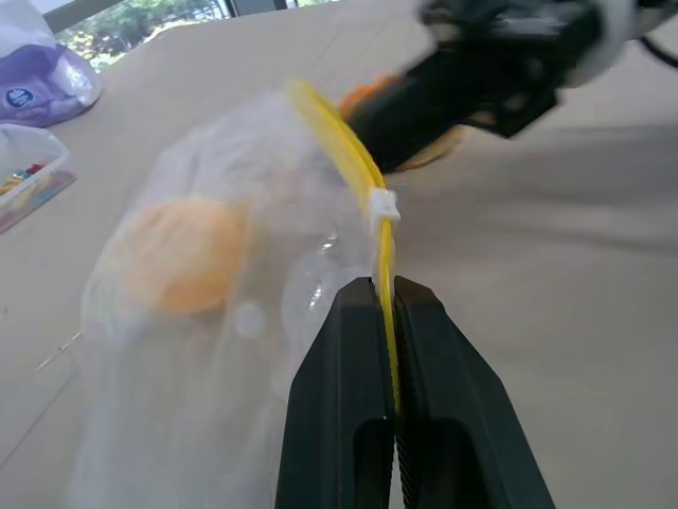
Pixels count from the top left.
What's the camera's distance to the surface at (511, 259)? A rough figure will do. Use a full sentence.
The surface at (511, 259) lies at roughly 19 cm from the camera.
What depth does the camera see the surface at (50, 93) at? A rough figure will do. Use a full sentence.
From where the picture was taken, the surface at (50, 93) is about 49 cm away.
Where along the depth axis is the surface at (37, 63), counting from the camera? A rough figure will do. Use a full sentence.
The range from the camera to the surface at (37, 63) is 47 cm.
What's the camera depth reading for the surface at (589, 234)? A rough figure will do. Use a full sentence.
The z-distance from the camera to the surface at (589, 234) is 19 cm.
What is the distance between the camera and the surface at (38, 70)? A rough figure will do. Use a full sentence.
The camera is separated from the surface at (38, 70) by 48 cm.
